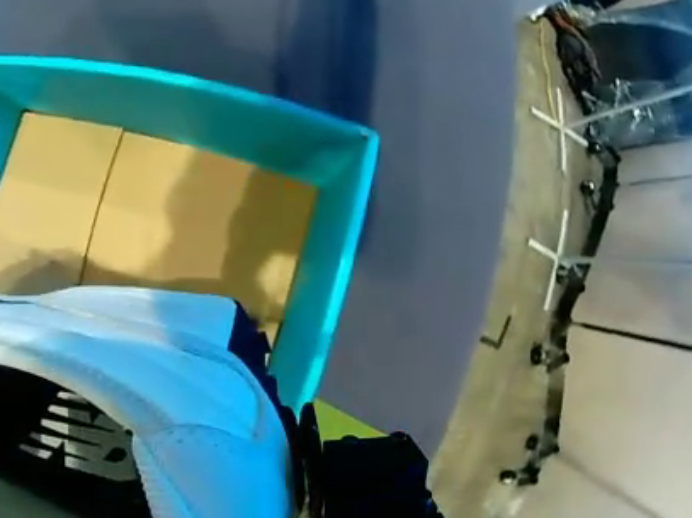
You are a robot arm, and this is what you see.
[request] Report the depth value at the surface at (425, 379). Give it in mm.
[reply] It's roughly 399mm from the lens.
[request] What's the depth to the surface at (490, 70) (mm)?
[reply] Its depth is about 431mm.
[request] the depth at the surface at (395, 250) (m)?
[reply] About 0.385m from the camera.
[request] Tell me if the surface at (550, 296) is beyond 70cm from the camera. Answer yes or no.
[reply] yes
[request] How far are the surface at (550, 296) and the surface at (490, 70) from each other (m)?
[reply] Estimated: 1.331m.
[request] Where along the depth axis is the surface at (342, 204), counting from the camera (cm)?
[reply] Its depth is about 25.1cm.
